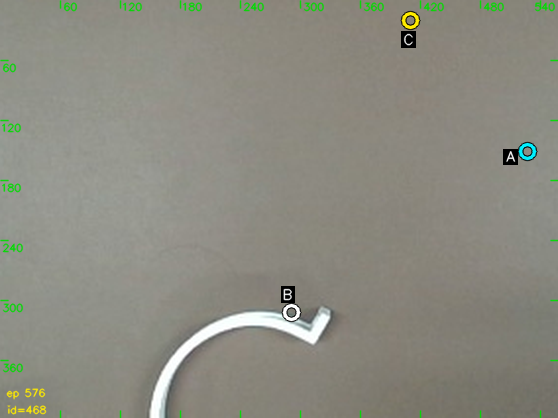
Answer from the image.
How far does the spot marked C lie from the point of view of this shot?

62.1 cm

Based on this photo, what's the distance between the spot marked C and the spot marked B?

25.8 cm

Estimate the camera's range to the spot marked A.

61.4 cm

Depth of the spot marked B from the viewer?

61.2 cm

